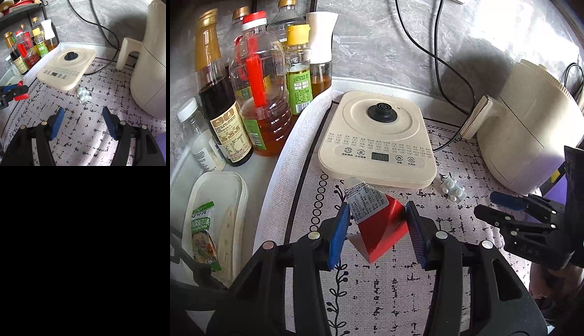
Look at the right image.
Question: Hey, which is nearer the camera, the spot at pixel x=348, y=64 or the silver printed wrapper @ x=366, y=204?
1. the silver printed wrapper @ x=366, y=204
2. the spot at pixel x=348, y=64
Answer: 1

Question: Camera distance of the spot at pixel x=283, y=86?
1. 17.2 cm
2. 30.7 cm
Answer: 1

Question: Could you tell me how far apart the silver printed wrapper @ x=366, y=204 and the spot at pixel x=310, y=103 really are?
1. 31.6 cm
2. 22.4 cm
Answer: 2

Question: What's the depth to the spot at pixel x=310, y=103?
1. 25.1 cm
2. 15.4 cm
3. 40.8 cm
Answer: 1

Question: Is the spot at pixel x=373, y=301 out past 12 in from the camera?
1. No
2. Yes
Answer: 1

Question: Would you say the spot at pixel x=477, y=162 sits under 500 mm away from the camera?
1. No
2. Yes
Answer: 2

